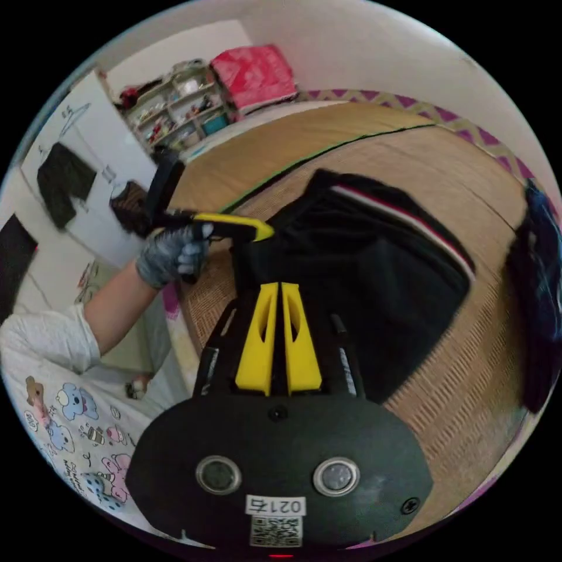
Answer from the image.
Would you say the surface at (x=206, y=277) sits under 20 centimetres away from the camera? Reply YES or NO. NO
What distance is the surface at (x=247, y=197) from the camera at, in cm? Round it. 42 centimetres
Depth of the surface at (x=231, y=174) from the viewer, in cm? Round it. 54 centimetres
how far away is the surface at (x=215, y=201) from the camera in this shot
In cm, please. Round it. 46 centimetres
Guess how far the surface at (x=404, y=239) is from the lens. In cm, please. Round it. 22 centimetres
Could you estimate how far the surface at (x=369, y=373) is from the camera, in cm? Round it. 17 centimetres
